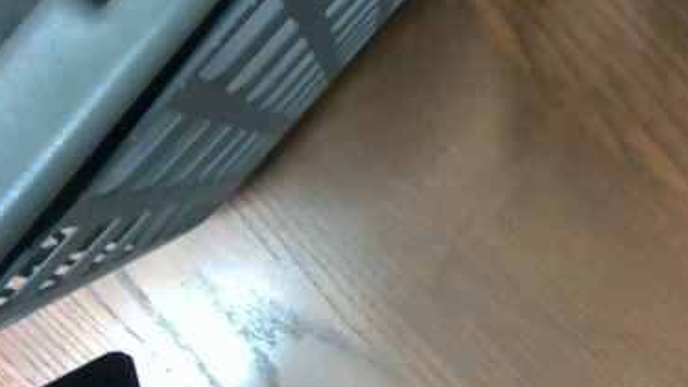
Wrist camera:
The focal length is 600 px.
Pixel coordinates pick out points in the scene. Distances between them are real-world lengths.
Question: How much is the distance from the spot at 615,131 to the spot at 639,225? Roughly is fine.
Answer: 0.06 meters.

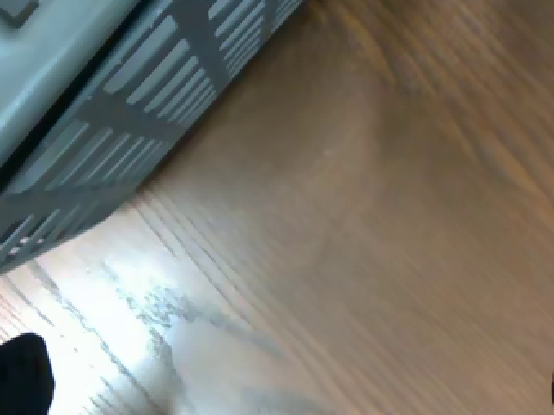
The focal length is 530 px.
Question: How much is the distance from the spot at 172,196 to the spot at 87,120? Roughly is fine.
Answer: 0.21 meters.

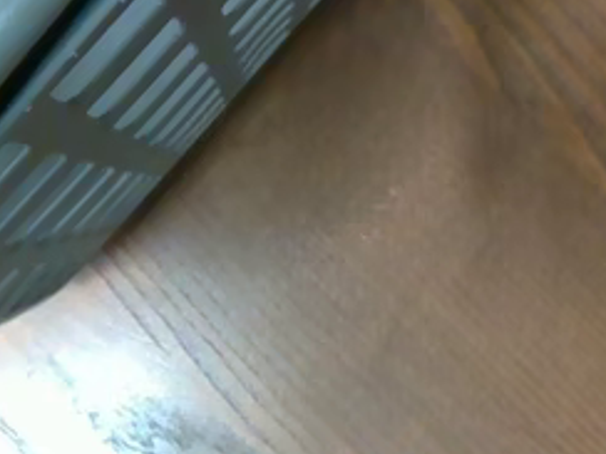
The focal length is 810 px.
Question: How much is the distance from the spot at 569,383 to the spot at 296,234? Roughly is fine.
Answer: 0.13 meters.

